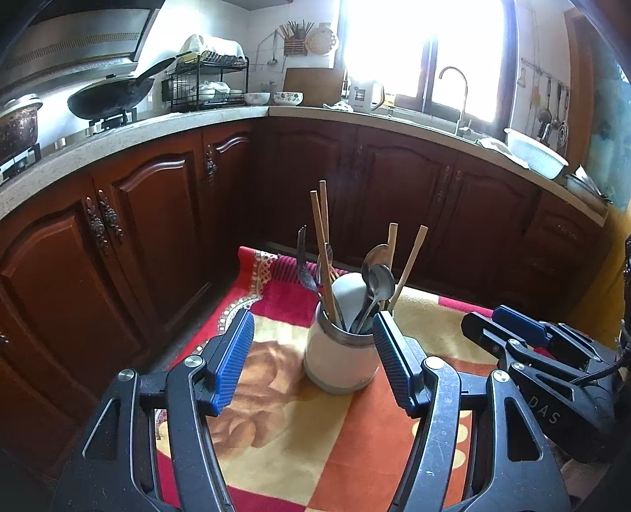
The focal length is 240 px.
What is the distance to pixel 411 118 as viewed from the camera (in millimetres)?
1169

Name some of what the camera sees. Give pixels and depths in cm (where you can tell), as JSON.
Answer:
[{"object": "white ceramic utensil holder", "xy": [339, 362], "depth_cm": 25.0}, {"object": "stone counter", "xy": [178, 122], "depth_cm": 53.1}, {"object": "wok", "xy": [111, 99]}, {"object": "fork", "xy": [303, 260], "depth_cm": 22.8}]

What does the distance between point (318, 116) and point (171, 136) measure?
1.913ft

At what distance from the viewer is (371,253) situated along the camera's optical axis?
0.26m

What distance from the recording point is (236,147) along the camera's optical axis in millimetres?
859

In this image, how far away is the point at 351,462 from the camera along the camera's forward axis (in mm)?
212

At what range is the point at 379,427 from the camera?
0.25 meters

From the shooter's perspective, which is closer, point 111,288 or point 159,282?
point 111,288

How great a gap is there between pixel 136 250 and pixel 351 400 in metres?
0.66

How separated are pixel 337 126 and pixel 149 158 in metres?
0.70

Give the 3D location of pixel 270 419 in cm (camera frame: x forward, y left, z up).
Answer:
(25.4, 5.3, -20.3)

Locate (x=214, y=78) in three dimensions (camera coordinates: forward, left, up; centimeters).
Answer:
(110.7, 60.7, 111.5)

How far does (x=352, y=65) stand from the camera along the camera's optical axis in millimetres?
1197

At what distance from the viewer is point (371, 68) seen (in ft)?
3.83

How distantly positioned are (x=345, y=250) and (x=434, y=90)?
3.688 ft

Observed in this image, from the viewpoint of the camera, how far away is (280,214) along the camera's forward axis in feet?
3.97

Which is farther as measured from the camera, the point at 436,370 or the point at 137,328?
the point at 137,328

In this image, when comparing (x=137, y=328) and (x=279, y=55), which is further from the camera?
(x=279, y=55)
